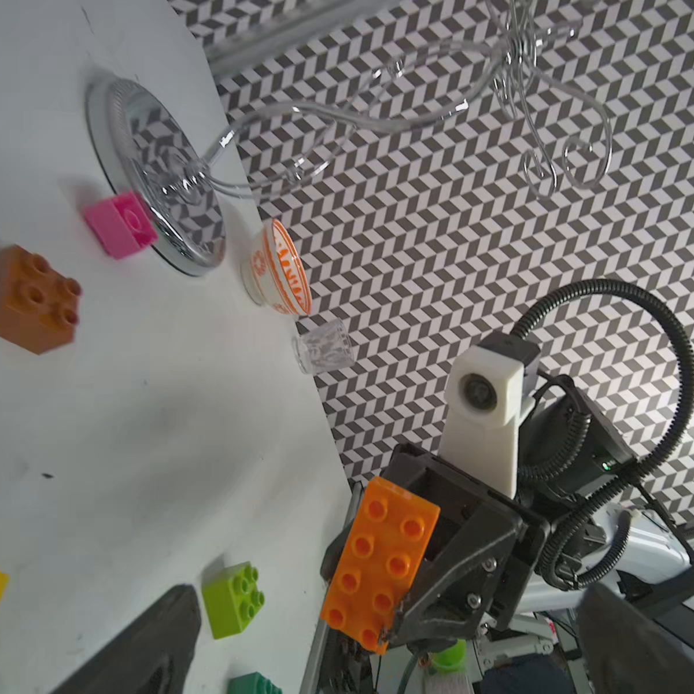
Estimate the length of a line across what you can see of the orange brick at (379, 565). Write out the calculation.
Physical size ≈ 2.9 cm
Opposite edges: (343, 551), (413, 578)
Size in pixels = sqrt((413 - 343)^2 + (578 - 551)^2) = 75 px
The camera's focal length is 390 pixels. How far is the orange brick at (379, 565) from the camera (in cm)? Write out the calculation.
Distance from the camera = focal length * physical size / size in pixels = 390 * 2.9 / 75 = 15.1 cm
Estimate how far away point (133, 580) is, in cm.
20.4
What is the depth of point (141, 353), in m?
0.263
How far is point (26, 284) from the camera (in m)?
0.172
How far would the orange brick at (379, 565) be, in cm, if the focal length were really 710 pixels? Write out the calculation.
Distance from the camera = focal length * physical size / size in pixels = 710 * 2.9 / 75 = 27.5 cm
